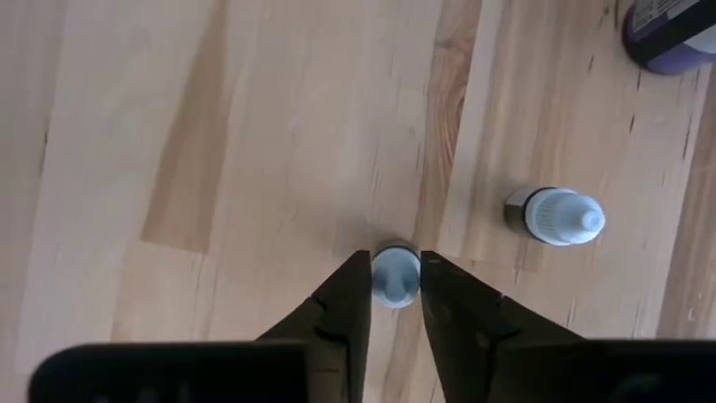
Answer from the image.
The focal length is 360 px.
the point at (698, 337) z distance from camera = 135mm
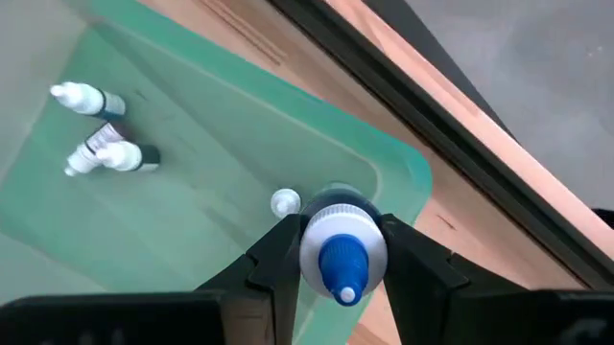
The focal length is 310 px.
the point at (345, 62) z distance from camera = 207mm
